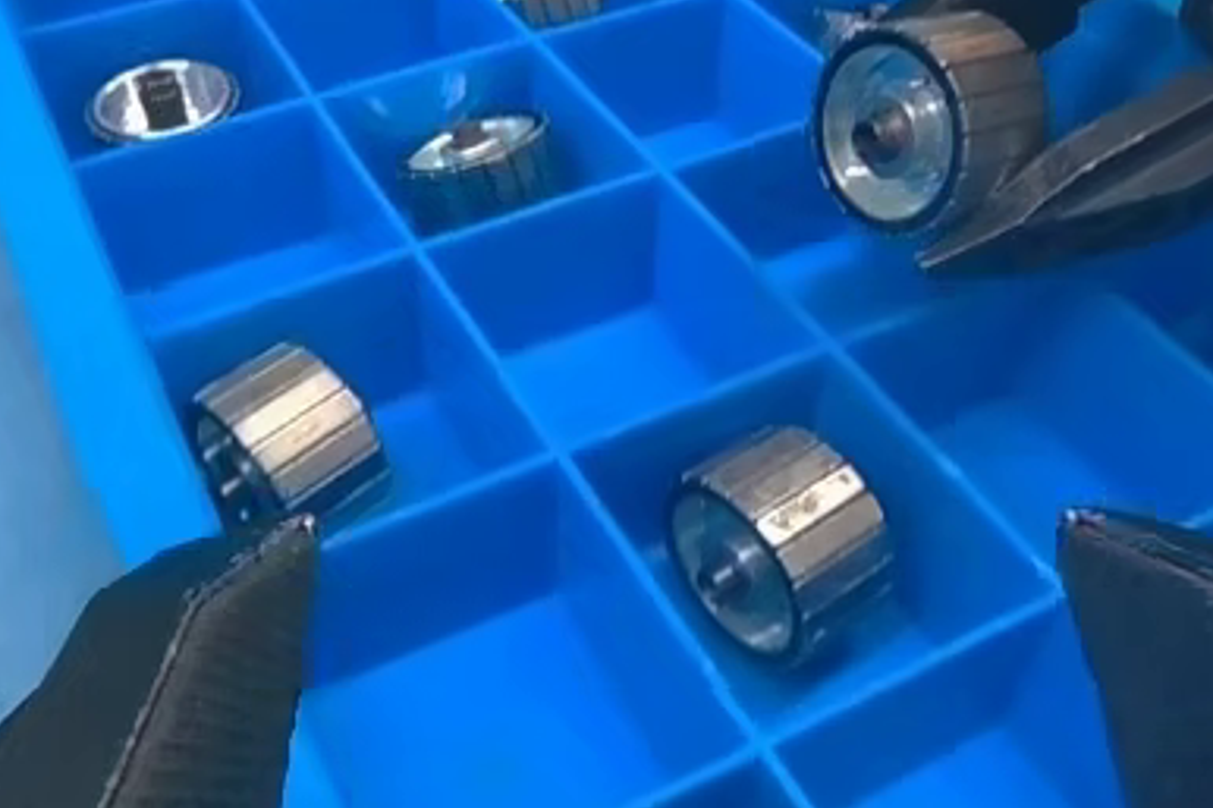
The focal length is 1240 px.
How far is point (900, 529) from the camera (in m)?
0.217
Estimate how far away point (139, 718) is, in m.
0.069
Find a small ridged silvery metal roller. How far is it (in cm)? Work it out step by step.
Position in the image: (780, 529)
Edge pixels: (704, 464), (851, 610)
Span in the image = sqrt((851 - 704)^2 + (610 - 464)^2) = 207 px
True span: about 3.4 cm
Distance = focal length * true span / span in the image = 1240 * 3.4 / 207 = 20.4 cm
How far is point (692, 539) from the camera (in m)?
0.216
